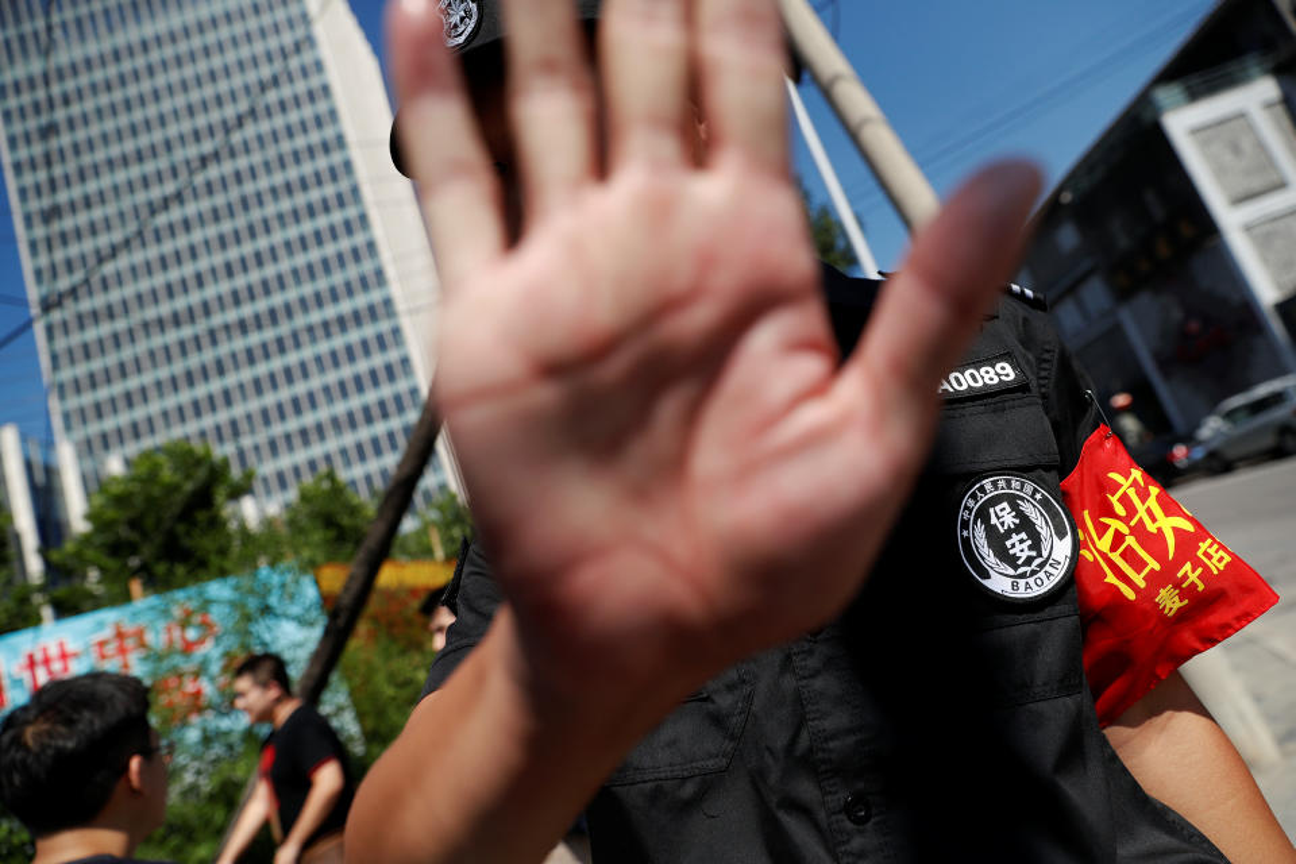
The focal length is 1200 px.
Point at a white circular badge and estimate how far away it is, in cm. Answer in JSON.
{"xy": [1015, 537], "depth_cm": 74.1}
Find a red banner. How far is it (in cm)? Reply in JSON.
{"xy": [1146, 578], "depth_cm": 78.6}
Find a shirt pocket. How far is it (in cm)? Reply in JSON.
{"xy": [694, 733], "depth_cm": 70.5}
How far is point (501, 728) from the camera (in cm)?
48.6
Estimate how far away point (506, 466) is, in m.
0.440
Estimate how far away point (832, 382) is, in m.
0.454
